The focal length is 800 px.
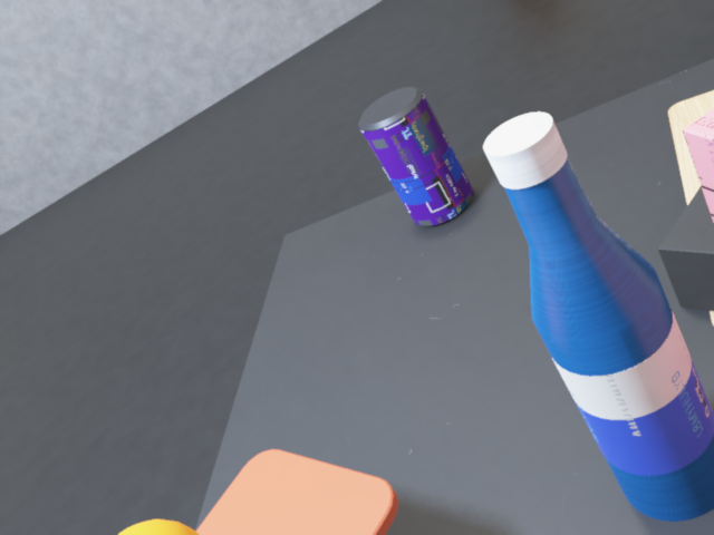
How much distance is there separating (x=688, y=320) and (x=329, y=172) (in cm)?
217.2

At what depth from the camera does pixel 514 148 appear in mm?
321

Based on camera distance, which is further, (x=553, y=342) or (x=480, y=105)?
(x=480, y=105)

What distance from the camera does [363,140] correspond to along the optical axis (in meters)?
2.706

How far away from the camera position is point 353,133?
280.5 cm

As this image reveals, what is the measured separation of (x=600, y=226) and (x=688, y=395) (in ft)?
0.328

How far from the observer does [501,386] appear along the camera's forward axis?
562 mm

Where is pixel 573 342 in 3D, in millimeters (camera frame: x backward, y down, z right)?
(-358, 34, 97)

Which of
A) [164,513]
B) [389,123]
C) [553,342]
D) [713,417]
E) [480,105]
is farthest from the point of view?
[480,105]

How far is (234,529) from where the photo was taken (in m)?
0.461

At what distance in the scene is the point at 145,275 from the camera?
2.748 meters

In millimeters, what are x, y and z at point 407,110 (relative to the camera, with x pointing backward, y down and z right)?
(-707, -138, 45)

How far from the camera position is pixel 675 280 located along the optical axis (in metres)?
0.518

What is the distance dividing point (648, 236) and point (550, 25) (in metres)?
2.248

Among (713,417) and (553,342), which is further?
(713,417)

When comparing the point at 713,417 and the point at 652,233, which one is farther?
the point at 652,233

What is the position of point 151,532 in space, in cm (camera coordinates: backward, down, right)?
(-40.3, 13.3, -10.4)

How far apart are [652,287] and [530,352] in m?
0.224

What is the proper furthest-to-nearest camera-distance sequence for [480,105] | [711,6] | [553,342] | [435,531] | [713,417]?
1. [480,105]
2. [711,6]
3. [435,531]
4. [713,417]
5. [553,342]

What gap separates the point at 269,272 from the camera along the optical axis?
2.305 metres

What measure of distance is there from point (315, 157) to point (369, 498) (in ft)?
7.994

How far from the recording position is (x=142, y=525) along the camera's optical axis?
411 millimetres

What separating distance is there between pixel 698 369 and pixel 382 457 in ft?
0.717
